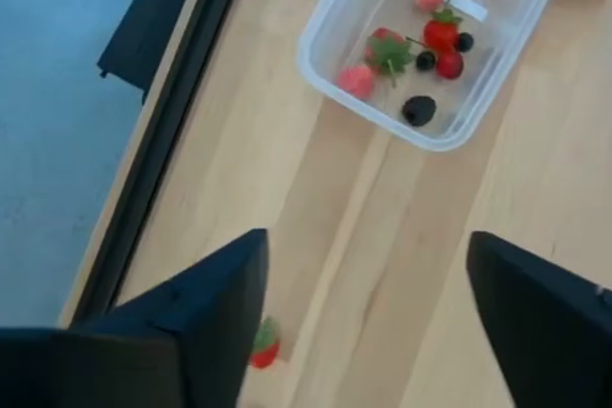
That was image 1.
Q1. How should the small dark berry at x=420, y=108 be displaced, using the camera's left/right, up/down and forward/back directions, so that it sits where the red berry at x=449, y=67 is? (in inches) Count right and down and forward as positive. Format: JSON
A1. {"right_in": 1.0, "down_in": -1.3, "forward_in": 0.1}

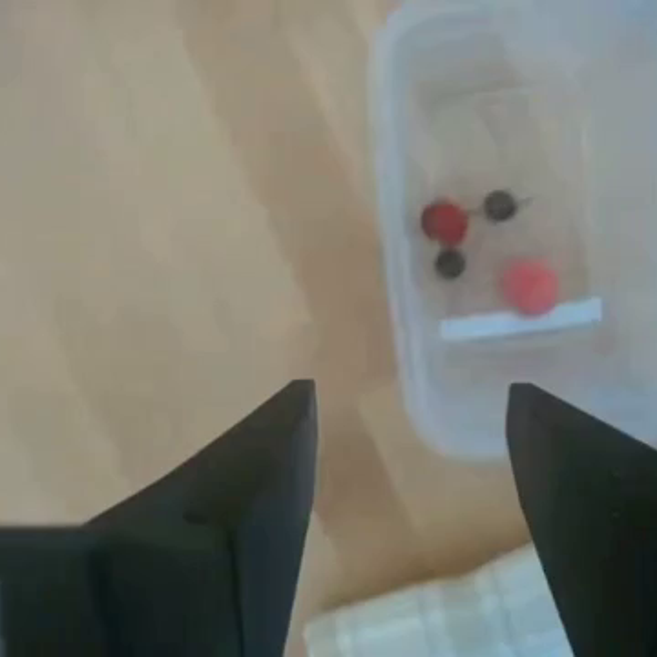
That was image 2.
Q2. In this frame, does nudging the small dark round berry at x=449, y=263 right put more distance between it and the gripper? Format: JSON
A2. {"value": true}

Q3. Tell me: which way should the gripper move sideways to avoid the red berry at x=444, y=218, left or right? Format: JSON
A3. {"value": "left"}

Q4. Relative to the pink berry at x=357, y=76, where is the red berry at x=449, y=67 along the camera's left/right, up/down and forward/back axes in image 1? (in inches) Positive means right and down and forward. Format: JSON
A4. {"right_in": 2.9, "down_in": -0.3, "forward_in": 0.0}

